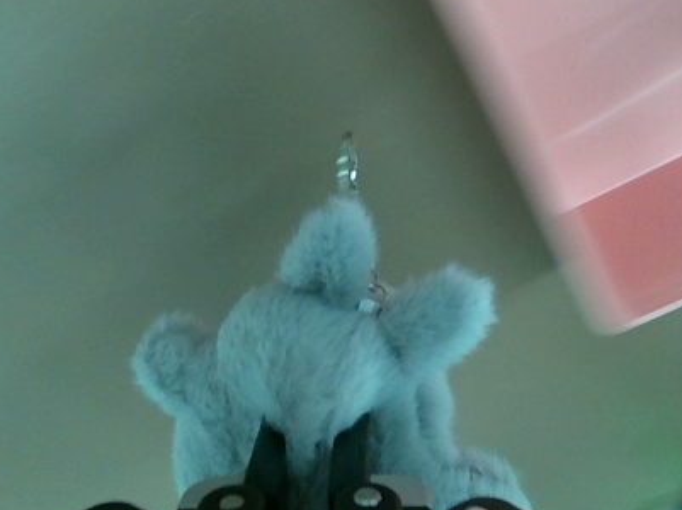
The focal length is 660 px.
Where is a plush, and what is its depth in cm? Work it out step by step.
Position in the image: (322, 347)
Edges: (174, 472), (487, 329)
Span in the image = √((487 − 174)² + (472 − 329)²) = 344 px
True span ≈ 8.8 cm
Distance = focal length × true span / span in the image = 660 × 8.8 / 344 = 16.9 cm
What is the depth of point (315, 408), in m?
0.14
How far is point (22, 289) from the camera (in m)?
0.41
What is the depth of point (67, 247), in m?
0.40
